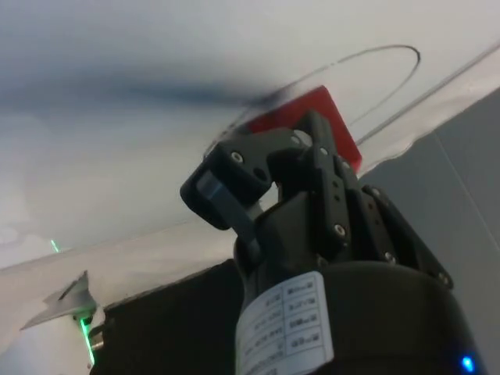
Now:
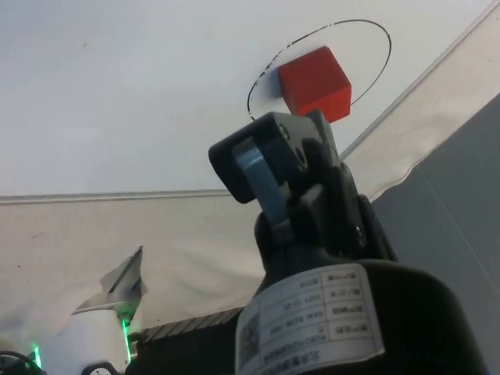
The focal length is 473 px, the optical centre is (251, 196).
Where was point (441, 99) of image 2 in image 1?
[467, 85]
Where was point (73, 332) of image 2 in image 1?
[23, 349]
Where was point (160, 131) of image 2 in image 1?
[74, 212]
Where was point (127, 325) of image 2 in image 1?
[87, 323]
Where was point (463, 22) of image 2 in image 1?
out of view
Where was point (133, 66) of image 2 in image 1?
out of view
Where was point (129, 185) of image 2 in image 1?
[47, 253]
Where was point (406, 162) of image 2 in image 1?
[409, 139]
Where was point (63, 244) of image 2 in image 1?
out of view
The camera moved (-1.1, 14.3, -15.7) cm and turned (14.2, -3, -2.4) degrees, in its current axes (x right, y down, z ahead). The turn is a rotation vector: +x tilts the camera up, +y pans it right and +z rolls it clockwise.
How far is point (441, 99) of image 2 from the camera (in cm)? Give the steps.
Match in image 1: (467, 85)
Lens distortion: small
Without the rotation = (467, 85) rotated by (-14.2, 3, 2.4) degrees = (494, 213)
Shift in y = 213 − 99 = 114 px
Pixels from centre = 213 − 196 = 17 px
Depth = (focal length × move down − pixels from centre × move ahead) / shift = (473 × 14.3 − 17 × (-15.7)) / 114 = (6763.9 − (-266.9)) / 114 = 7030.8 / 114 = 61.7 cm
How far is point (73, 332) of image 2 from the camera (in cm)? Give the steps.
Match in image 1: (23, 349)
Lens distortion: small
Without the rotation = (23, 349) rotated by (-14.2, 3, 2.4) degrees = (19, 476)
Shift in y = 476 − 332 = 144 px
Pixels from centre = 476 − 196 = 280 px
Depth = (focal length × move down − pixels from centre × move ahead) / shift = (473 × 14.3 − 280 × (-15.7)) / 144 = (6763.9 − (-4396)) / 144 = 11159.9 / 144 = 77.5 cm
